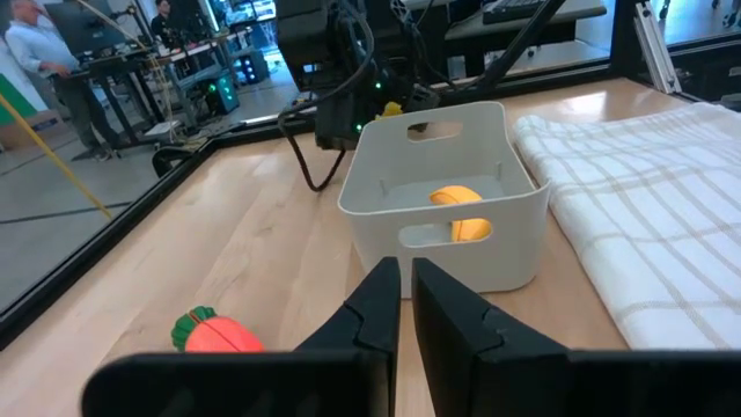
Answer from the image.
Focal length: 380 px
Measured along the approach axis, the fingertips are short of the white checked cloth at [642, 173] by 22 centimeters.
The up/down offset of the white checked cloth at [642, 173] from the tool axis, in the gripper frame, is 2 centimeters down.
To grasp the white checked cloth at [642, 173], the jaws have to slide right.
